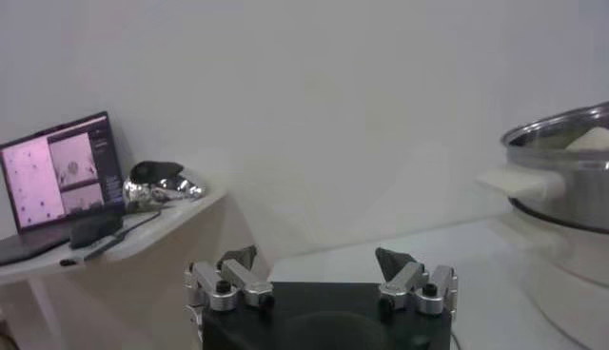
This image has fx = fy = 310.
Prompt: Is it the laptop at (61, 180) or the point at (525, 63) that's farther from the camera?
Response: The laptop at (61, 180) is the farther one.

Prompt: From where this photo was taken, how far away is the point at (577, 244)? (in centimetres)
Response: Maybe 27.9 centimetres.

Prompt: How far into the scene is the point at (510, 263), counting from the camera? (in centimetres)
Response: The camera is 50.1 centimetres from the point at (510, 263).

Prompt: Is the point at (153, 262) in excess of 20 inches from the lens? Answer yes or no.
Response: yes

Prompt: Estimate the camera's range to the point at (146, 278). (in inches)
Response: 34.3 inches, roughly.

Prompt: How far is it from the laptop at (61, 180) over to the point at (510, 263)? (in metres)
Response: I'd say 1.032 metres.

